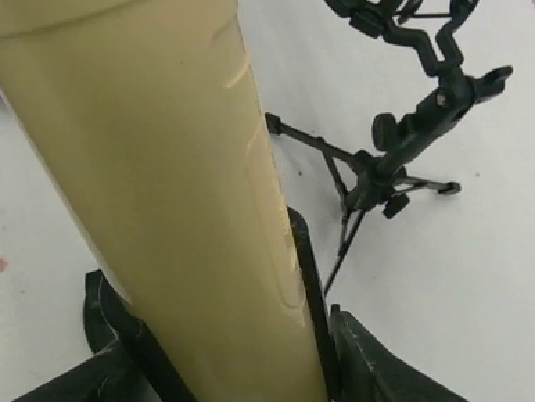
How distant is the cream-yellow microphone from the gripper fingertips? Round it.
4 in.
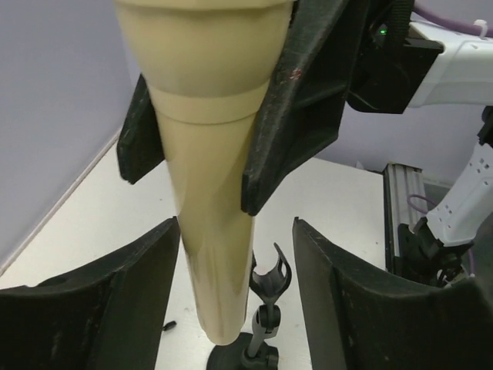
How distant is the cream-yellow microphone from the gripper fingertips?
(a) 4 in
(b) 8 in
a
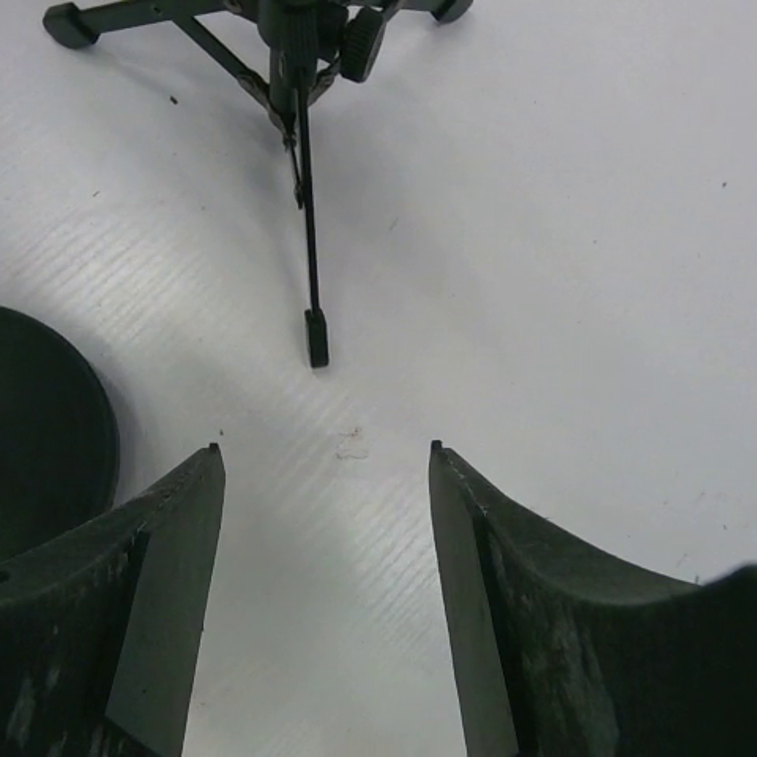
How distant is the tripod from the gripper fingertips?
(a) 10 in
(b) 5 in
b
